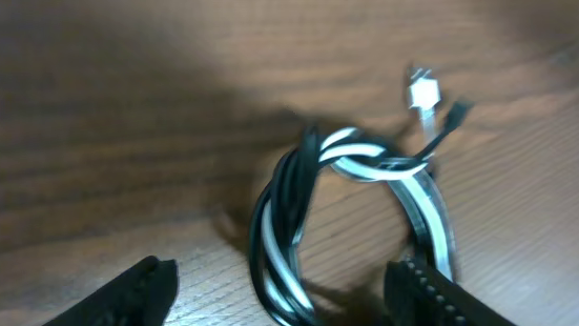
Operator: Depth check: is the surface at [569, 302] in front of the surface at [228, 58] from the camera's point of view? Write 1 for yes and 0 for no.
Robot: 0
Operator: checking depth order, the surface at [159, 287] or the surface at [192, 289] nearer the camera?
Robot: The surface at [159, 287]
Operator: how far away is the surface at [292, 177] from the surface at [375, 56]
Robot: About 0.11 meters
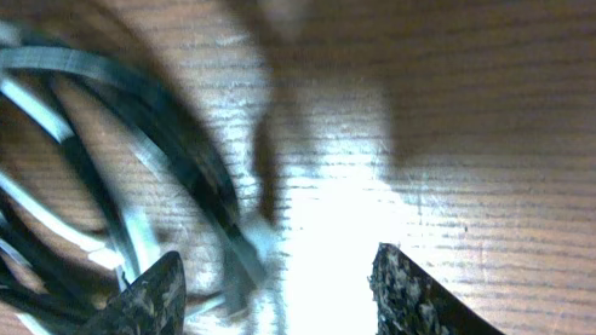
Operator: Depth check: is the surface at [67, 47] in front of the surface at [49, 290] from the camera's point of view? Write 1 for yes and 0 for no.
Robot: 1
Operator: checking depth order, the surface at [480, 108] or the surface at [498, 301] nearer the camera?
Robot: The surface at [480, 108]
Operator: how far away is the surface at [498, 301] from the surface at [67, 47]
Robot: About 0.15 meters
